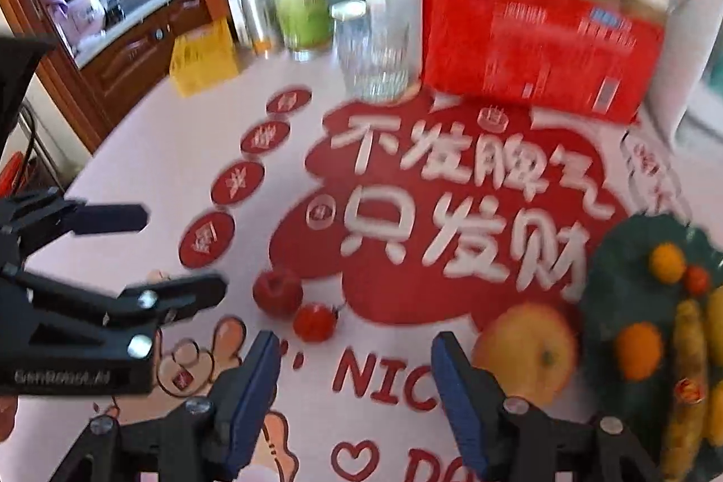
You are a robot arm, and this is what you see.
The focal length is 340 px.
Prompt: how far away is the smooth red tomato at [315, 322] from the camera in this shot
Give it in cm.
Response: roughly 21.5 cm

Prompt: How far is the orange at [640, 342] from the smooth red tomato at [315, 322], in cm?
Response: roughly 21.8 cm

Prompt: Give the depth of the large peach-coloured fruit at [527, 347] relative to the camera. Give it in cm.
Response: roughly 15.5 cm

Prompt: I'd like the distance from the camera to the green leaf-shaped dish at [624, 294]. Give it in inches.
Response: roughly 8.0 in

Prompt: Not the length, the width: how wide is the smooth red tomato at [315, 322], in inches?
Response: roughly 1.1 in

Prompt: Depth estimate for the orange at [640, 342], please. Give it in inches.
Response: roughly 6.3 in

